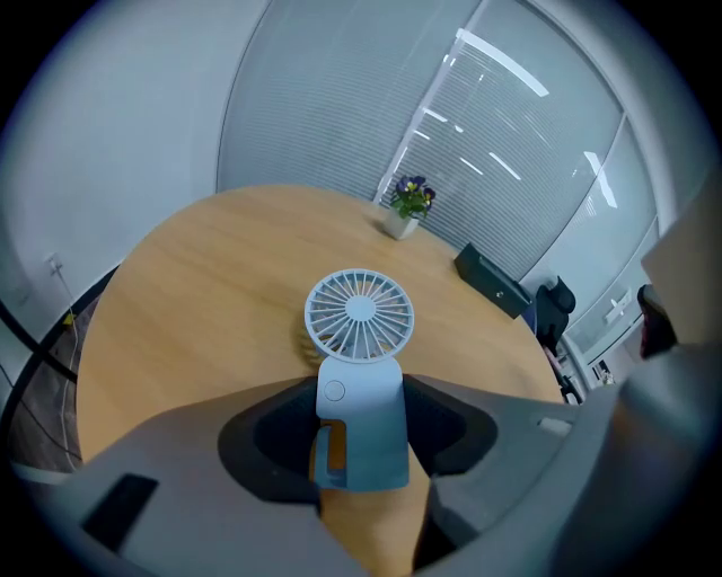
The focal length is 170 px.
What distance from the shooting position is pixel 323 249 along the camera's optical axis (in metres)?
0.250

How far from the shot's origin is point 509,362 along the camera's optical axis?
0.247 meters

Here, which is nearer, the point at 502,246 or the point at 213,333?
the point at 213,333

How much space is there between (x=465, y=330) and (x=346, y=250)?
23.9 centimetres

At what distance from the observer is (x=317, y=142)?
2.335 ft

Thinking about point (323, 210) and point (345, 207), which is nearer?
point (323, 210)

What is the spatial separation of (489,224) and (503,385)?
0.952 meters

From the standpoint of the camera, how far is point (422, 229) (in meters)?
0.667

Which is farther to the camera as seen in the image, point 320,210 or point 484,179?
point 484,179

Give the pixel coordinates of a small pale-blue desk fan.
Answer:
(358, 373)

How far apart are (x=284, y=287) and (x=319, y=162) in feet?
3.030

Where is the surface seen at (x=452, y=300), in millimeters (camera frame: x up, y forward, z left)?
(-22, 315, -181)

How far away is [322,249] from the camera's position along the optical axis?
0.248m

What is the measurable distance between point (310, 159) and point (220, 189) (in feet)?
2.518

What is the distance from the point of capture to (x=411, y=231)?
426 millimetres

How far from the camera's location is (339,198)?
50.0cm

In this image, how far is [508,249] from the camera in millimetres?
857

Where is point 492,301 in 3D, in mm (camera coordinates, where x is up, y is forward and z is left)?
(-36, 432, -386)
